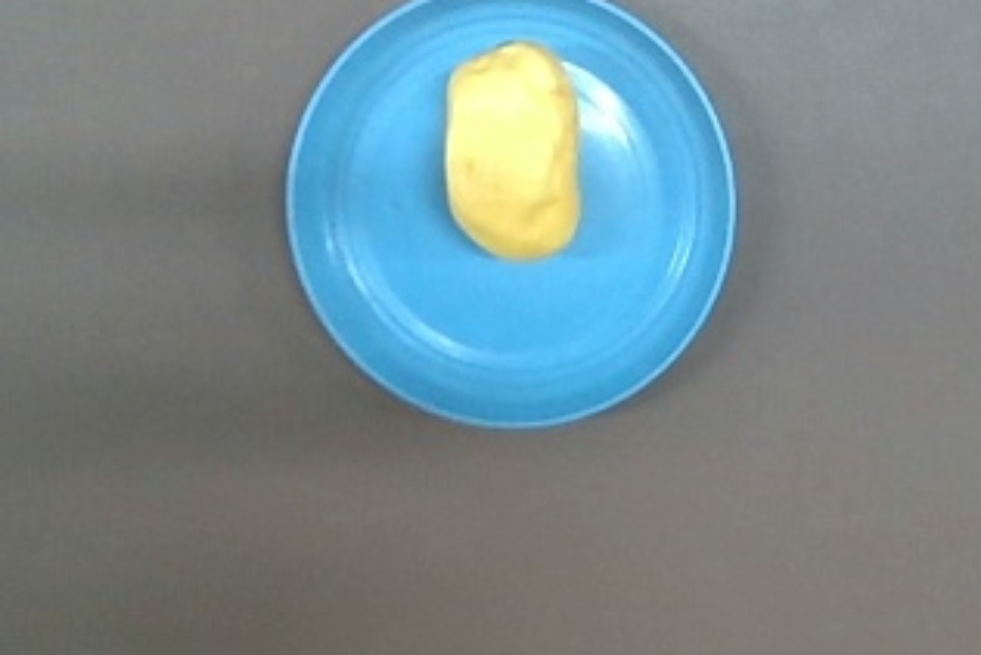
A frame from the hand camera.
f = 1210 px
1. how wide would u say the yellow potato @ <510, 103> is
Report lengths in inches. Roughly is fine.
2 in
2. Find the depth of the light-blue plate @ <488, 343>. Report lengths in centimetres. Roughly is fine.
55 cm
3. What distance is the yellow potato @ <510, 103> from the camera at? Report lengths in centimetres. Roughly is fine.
49 cm
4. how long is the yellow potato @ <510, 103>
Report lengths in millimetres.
89 mm
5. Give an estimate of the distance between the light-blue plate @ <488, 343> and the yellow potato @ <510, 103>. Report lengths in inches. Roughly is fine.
5 in
